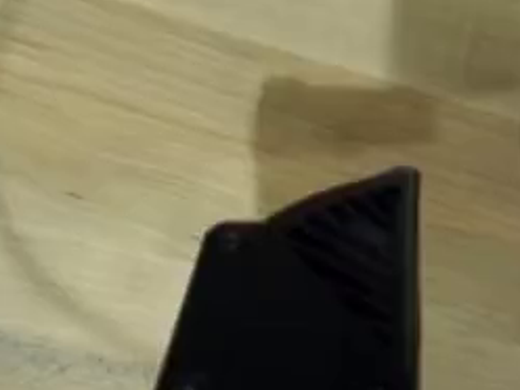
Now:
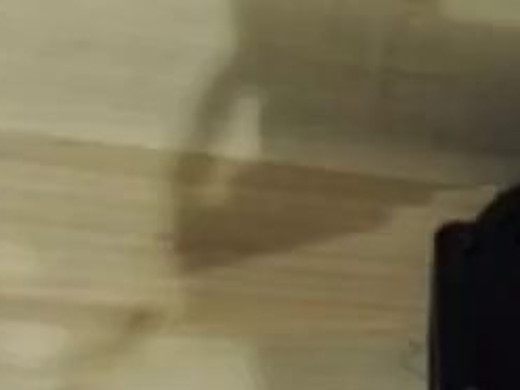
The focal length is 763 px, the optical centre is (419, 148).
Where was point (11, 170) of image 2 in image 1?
[258, 70]
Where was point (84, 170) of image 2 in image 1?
[297, 76]
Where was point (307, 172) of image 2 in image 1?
[423, 96]
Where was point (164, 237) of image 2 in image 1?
[334, 128]
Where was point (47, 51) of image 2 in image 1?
[289, 0]
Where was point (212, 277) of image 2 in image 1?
[359, 163]
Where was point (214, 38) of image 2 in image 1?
[378, 2]
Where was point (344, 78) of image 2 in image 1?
[450, 35]
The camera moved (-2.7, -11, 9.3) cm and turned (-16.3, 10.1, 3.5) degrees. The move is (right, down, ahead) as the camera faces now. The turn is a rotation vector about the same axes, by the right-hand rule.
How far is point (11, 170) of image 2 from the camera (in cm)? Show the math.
In image 1: (258, 70)
Lens distortion: small
With the camera's turn undone = (258, 70) rotated by (16.3, -10.1, -3.5) degrees = (79, -158)
Shift in y = -158 − 170 = -328 px
Pixels from centre = -158 − 148 = -306 px
Depth = (focal length × move down − pixels from centre × move ahead) / shift = (763 × (-11) − (-306) × 9.3) / (-328) = (-8393 − (-2845.8)) / (-328) = -5547.2 / (-328) = 16.9 cm
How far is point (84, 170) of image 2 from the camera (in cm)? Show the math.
In image 1: (297, 76)
Lens distortion: small
With the camera's turn undone = (297, 76) rotated by (16.3, -10.1, -3.5) degrees = (126, -152)
Shift in y = -152 − 170 = -322 px
Pixels from centre = -152 − 148 = -300 px
Depth = (focal length × move down − pixels from centre × move ahead) / shift = (763 × (-11) − (-300) × 9.3) / (-322) = (-8393 − (-2790)) / (-322) = -5603 / (-322) = 17.4 cm
